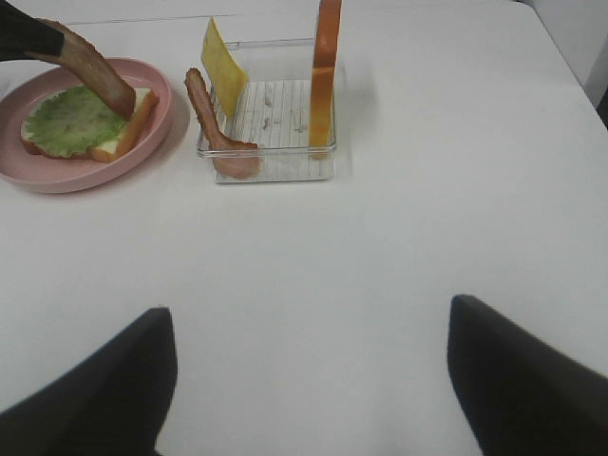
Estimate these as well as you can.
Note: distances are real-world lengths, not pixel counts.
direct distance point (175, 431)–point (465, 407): 276mm
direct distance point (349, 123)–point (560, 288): 267mm
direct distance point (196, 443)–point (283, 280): 137mm
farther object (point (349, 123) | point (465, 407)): point (349, 123)
